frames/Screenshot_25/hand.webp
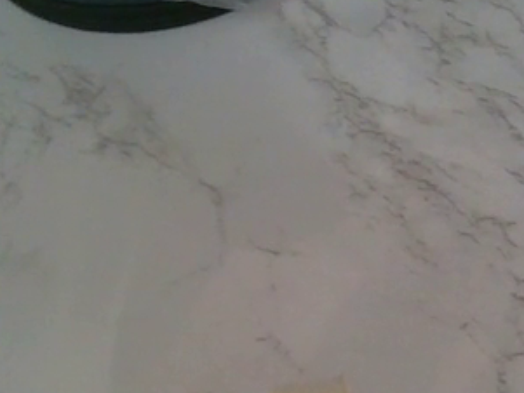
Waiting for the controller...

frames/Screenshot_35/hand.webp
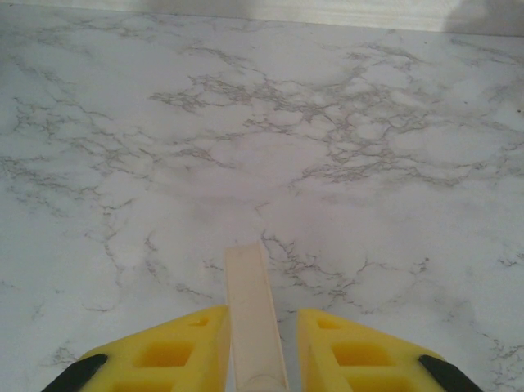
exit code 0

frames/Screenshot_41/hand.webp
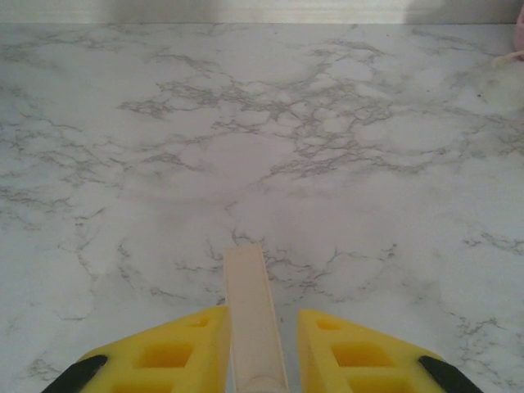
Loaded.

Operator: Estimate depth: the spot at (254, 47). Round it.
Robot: About 0.43 m.
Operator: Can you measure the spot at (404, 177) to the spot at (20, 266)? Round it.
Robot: Approximately 0.37 m.
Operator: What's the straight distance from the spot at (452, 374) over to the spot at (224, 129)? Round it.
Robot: roughly 0.33 m
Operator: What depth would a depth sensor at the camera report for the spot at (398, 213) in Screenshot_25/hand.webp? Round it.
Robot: 0.29 m or so.
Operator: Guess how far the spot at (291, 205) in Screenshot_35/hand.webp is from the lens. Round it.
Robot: It's roughly 0.30 m from the lens.
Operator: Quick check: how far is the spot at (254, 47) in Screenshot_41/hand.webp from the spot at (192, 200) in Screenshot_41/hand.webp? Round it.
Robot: roughly 0.24 m
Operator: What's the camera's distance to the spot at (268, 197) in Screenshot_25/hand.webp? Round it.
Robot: It's about 0.31 m away.
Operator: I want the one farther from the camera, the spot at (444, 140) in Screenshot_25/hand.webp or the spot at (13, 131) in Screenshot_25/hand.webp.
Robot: The spot at (13, 131) in Screenshot_25/hand.webp is deeper.
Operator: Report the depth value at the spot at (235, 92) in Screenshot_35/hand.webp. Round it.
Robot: Around 0.38 m.
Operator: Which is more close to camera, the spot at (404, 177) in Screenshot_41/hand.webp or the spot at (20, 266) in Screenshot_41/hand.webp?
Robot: Pretty sure it's the spot at (20, 266) in Screenshot_41/hand.webp.
